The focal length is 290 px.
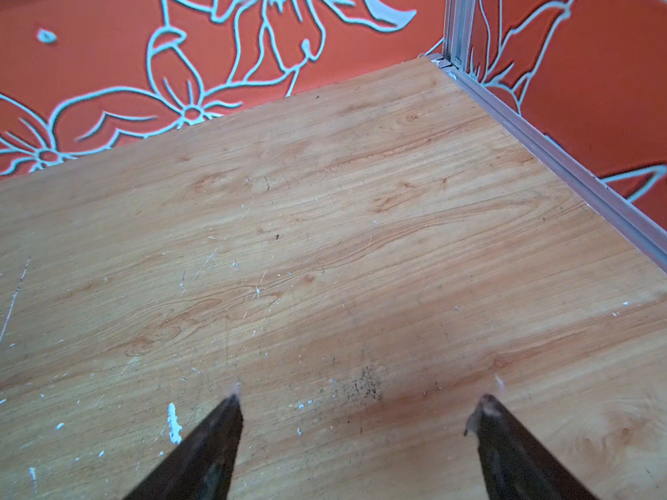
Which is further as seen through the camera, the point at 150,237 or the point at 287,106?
the point at 287,106

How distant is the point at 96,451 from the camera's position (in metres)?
0.222

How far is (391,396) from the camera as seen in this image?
197 millimetres

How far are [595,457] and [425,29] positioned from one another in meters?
0.562

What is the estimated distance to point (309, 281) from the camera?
0.265 m

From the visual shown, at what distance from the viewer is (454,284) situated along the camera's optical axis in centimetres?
23.2

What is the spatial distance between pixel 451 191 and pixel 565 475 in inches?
10.30

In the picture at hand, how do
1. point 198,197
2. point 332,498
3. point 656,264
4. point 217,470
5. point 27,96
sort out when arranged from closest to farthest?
point 217,470 → point 332,498 → point 656,264 → point 198,197 → point 27,96

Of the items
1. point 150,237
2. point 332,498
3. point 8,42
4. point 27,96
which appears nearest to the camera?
point 332,498

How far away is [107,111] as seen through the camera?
1.581 ft

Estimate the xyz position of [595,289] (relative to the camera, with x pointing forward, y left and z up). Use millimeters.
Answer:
(204, -196, -28)

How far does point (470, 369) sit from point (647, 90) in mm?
298

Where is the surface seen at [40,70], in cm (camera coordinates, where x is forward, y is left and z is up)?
(43.3, 39.6, 23.0)

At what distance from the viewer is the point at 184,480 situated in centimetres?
6.9

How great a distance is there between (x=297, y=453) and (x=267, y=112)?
42.2 cm

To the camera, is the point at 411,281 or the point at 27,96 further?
the point at 27,96

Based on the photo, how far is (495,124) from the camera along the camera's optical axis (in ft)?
1.106

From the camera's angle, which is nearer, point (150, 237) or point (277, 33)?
point (150, 237)

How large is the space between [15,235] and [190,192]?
220 millimetres

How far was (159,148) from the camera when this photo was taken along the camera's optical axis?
45.5 centimetres

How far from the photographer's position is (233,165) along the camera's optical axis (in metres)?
0.394

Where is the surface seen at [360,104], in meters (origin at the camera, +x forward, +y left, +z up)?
(0.422, -0.041, 0.198)

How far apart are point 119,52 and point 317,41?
0.279 meters
